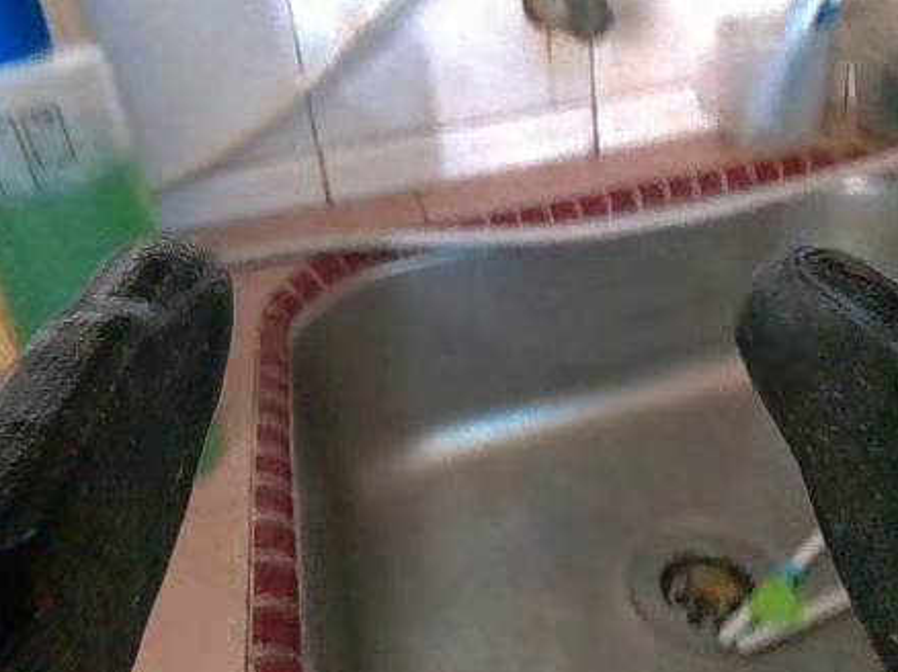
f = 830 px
**Question:** How wide must the gripper open to fit around the drain @ (x=691, y=580) (cm)? Leave out the unit.
**Answer:** 5.7

**Question:** From the faucet @ (x=562, y=1), how far is the drain @ (x=691, y=580) (cm)? Leave out the unit.
**Answer:** 32.5

